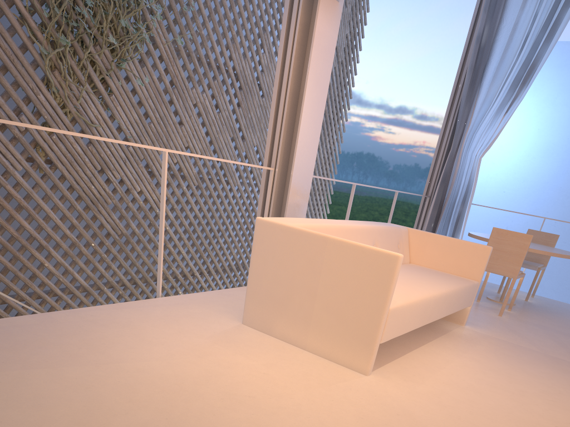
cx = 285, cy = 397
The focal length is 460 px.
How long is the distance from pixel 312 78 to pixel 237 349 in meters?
1.16

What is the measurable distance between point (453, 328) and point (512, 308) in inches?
34.9

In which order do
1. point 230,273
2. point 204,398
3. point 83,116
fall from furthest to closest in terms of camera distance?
point 230,273 → point 83,116 → point 204,398

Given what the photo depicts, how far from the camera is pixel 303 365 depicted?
133 cm

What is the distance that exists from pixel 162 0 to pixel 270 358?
2829 millimetres

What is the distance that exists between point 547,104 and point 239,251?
6.81 meters

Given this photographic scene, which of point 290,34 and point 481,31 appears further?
point 481,31

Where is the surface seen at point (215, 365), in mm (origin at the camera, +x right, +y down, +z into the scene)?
(-185, -85, 1223)

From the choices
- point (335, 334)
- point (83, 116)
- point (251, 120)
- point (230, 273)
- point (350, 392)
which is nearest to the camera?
point (350, 392)

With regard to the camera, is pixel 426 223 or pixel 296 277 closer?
pixel 296 277

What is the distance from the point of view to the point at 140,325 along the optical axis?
139 cm

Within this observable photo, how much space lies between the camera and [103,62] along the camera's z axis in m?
2.63

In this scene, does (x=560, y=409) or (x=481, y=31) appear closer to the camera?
(x=560, y=409)

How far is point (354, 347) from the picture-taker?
52.5 inches

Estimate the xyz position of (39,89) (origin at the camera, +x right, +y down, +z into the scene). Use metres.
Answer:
(-1.29, -1.62, 2.40)

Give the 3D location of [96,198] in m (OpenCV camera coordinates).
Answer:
(-1.20, -1.26, 2.90)

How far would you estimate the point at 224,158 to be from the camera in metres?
3.78

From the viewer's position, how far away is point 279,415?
1.04m

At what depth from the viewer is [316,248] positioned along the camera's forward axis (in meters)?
1.32

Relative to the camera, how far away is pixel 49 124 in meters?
2.51

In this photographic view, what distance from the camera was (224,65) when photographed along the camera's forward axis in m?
3.49

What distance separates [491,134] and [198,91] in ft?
6.74

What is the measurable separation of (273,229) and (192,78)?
258cm
